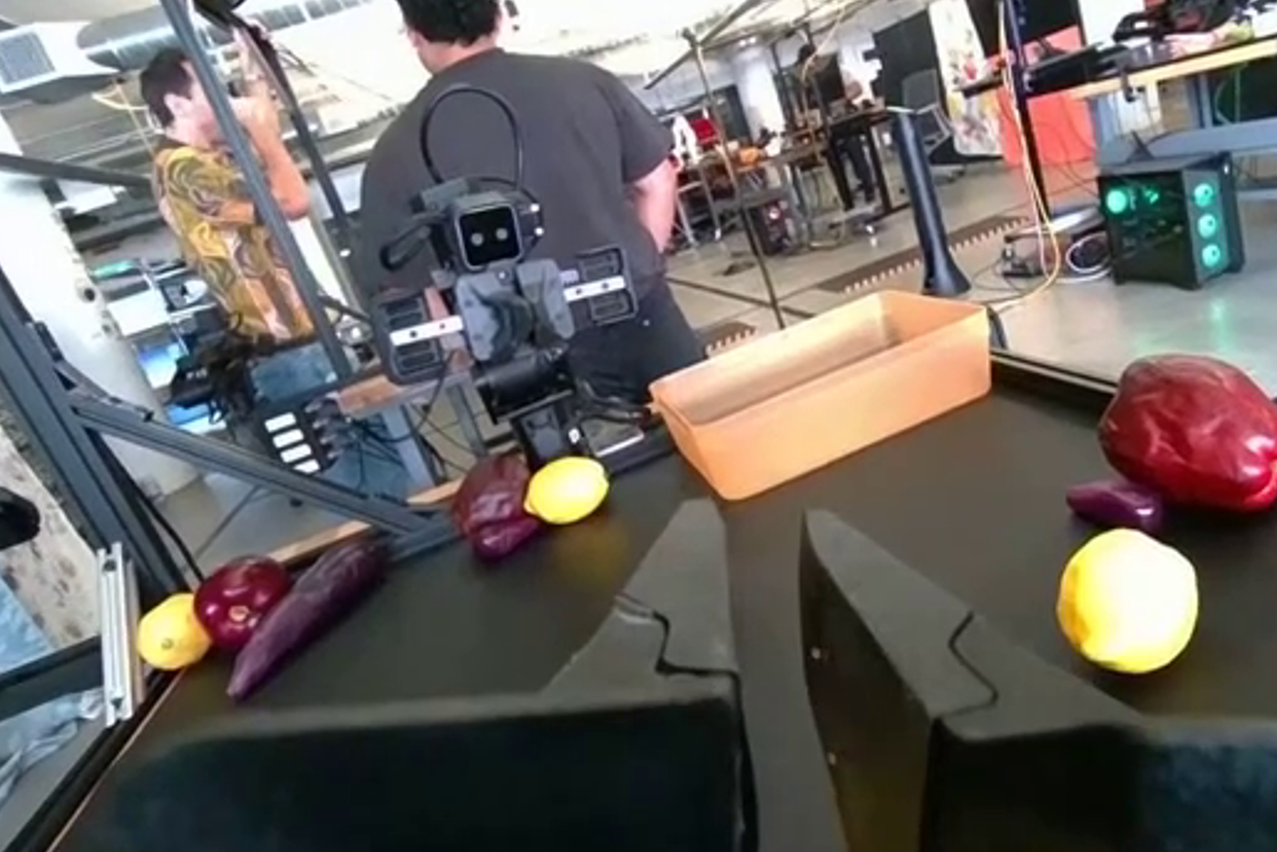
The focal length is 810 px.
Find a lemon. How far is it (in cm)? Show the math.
Pixel: (1131, 587)
Edge pixels: (1098, 661), (1157, 543)
Size in pixels = √((1157 − 1098)² + (661 − 543)²) = 132 px
True size ≈ 5.5 cm
Distance = focal length × true size ÷ size in pixels = 810 × 5.5 ÷ 132 = 33.8 cm
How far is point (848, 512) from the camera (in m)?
0.54
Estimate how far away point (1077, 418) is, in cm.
55.4
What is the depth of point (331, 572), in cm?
66.9
